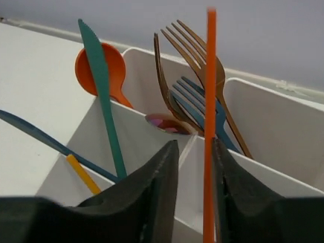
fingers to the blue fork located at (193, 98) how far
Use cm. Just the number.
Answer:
6.5
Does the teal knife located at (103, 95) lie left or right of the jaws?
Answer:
left
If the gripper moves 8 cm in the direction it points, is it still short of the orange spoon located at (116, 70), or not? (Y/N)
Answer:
Y
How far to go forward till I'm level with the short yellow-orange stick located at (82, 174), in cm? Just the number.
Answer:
2.1
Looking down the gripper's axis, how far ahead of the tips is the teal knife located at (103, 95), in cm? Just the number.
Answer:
7.9
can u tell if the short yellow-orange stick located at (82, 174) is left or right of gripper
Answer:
left
